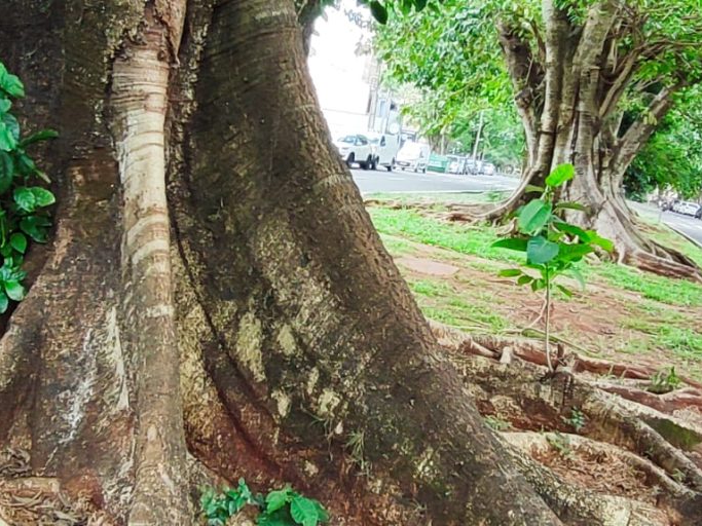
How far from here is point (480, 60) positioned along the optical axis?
15695 mm

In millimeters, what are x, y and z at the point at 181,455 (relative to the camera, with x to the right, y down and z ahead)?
(-452, 513, 2226)

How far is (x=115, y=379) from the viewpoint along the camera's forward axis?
2.50 metres

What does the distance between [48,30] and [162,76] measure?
0.41 meters

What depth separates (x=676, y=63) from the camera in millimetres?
15280

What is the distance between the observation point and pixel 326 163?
9.47 ft

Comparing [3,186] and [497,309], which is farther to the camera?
[497,309]

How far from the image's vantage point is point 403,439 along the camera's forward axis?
2557 mm

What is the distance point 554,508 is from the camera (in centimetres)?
286

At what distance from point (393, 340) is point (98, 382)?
914 mm

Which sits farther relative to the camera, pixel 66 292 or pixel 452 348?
pixel 452 348

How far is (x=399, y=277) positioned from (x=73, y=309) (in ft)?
3.53

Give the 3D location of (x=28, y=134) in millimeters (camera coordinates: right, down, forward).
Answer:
(-1067, -426, 2757)

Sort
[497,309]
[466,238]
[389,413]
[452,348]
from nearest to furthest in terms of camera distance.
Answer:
[389,413] < [452,348] < [497,309] < [466,238]

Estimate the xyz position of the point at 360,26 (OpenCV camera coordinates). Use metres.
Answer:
(0.17, -4.33, 15.33)

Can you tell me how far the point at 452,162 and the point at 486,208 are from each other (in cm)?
3472

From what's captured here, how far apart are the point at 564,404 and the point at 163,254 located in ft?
7.55

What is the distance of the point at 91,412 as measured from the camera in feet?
8.09

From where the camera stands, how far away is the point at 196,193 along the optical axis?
285 cm

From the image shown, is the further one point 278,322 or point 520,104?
point 520,104

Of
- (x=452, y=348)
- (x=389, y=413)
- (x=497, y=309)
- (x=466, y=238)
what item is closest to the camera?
(x=389, y=413)

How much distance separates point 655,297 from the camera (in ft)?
35.9

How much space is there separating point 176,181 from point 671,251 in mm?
14500
